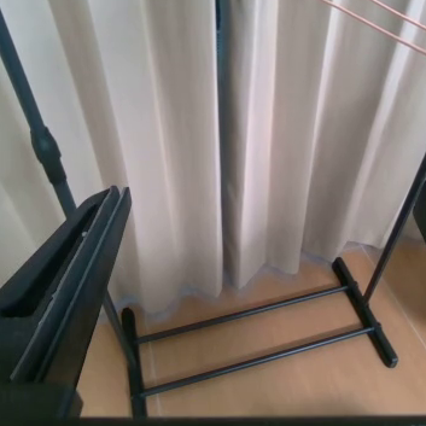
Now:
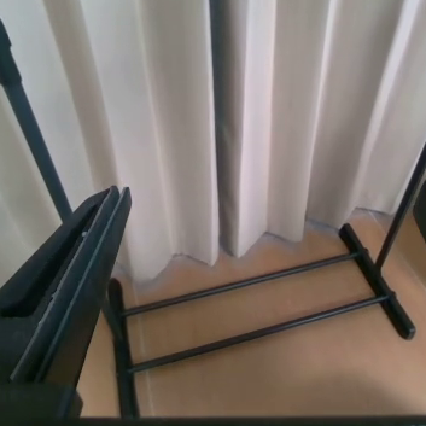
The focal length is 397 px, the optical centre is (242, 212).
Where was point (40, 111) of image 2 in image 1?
[70, 179]
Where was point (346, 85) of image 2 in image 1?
[337, 144]
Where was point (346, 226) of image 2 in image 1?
[339, 259]
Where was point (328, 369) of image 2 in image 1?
[319, 395]
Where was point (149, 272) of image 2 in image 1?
[159, 302]
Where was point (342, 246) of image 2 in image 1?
[334, 279]
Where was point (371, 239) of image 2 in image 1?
[360, 272]
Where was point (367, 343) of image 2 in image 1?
[354, 371]
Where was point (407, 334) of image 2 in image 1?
[390, 363]
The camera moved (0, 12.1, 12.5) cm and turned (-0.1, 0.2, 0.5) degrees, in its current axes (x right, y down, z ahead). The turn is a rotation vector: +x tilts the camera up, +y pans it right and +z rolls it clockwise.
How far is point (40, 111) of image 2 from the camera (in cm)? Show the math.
Match in image 1: (70, 179)
Lens distortion: small
Corrected for the turn = (70, 179) rotated by (0.1, -0.2, -0.5) degrees = (68, 180)
Shift in y = 180 - 111 = 69 px
Pixels from centre = 180 - 212 = -32 px
Depth = (focal length × move down - pixels from centre × move ahead) / shift = (397 × 12.1 - (-32) × 12.5) / 69 = (4803.7 - (-400)) / 69 = 5203.7 / 69 = 75.4 cm
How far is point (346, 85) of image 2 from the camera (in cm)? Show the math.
Match in image 1: (337, 144)
Lens distortion: small
Corrected for the turn = (337, 144) rotated by (0.1, -0.2, -0.5) degrees = (335, 143)
Shift in y = 143 - 85 = 58 px
Pixels from centre = 143 - 212 = -69 px
Depth = (focal length × move down - pixels from centre × move ahead) / shift = (397 × 12.1 - (-69) × 12.5) / 58 = (4803.7 - (-862.5)) / 58 = 5666.2 / 58 = 97.7 cm
